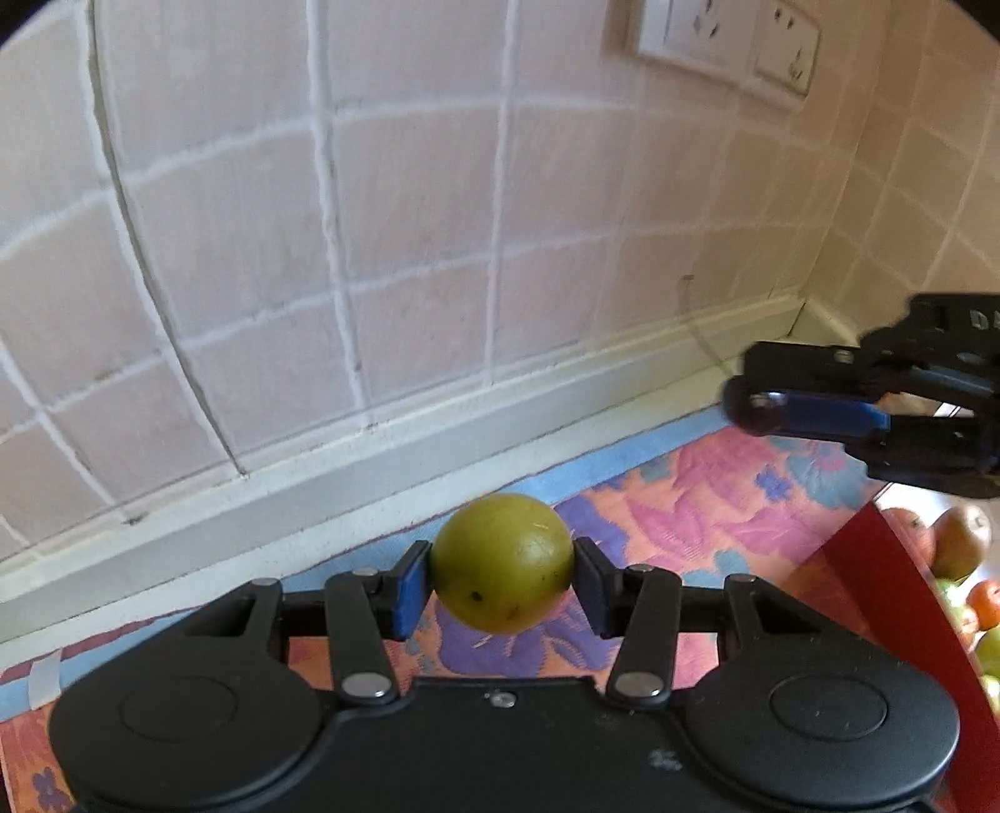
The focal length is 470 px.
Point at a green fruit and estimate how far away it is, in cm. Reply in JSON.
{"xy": [501, 557], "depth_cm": 12.7}
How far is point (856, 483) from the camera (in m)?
0.29
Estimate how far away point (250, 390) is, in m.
0.19
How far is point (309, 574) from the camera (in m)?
0.23
